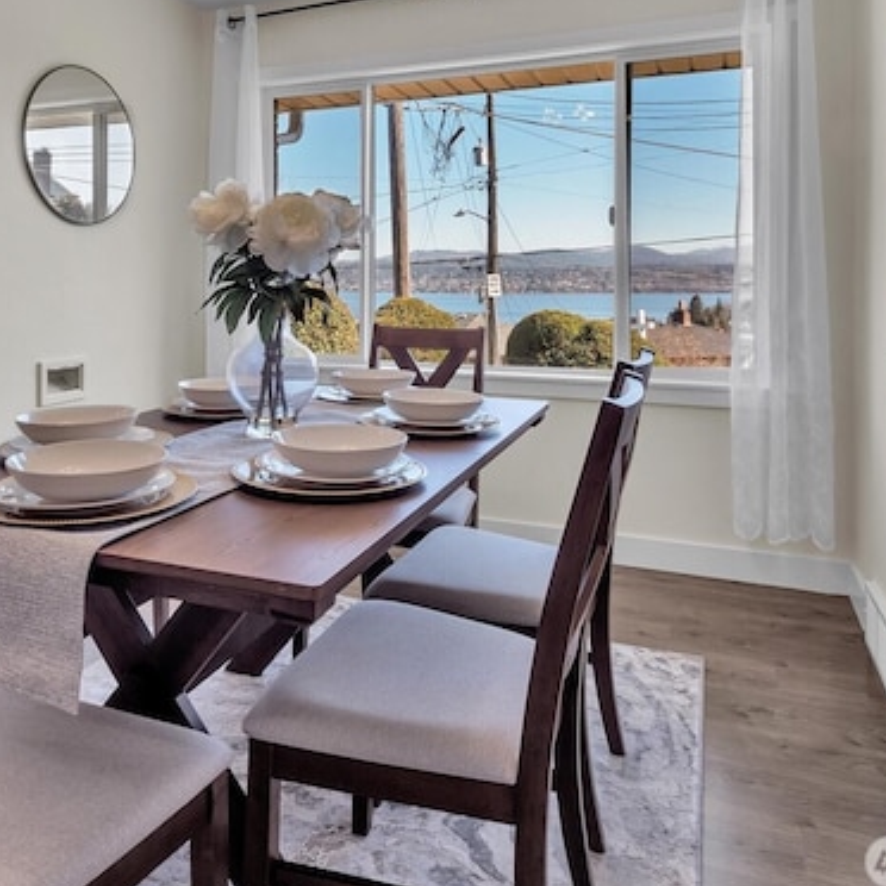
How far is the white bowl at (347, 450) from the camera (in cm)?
137.8
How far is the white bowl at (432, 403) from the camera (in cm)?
187.6
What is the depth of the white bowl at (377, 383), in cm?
235.2
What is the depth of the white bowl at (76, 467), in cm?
124.7
